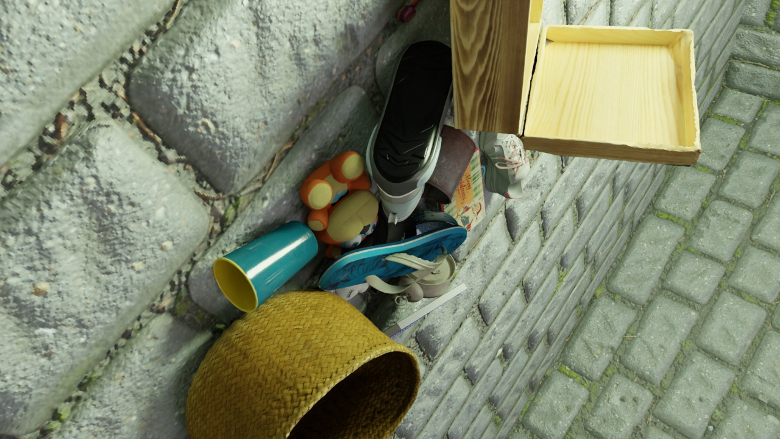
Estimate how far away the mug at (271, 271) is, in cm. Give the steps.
Opposite edges: (221, 291), (317, 242)
Physical size parallel to the image plane ≈ 13.9 cm
Size in the image = √((317 - 221)² + (291 - 242)²) = 108 px
Focal length ≈ 560 px
Distance = focal length · physical size / size in the image = 560 · 13.9 / 108 = 72.1 cm
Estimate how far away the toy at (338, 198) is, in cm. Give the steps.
Opposite edges: (320, 165), (362, 241)
Physical size parallel to the image plane ≈ 12.1 cm
Size in the image = √((362 - 320)² + (241 - 165)²) = 87 px
Distance = focal length · physical size / size in the image = 560 · 12.1 / 87 = 77.9 cm
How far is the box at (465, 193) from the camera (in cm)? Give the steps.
Opposite edges: (479, 151), (440, 208)
Physical size parallel to the image plane ≈ 13.3 cm
Size in the image = √((479 - 440)² + (208 - 151)²) = 69 px
Distance = focal length · physical size / size in the image = 560 · 13.3 / 69 = 107.9 cm
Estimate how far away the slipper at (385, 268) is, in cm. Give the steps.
Opposite edges: (320, 276), (465, 239)
Physical size parallel to the image plane ≈ 23.0 cm
Size in the image = √((465 - 320)² + (276 - 239)²) = 150 px
Distance = focal length · physical size / size in the image = 560 · 23.0 / 150 = 85.9 cm
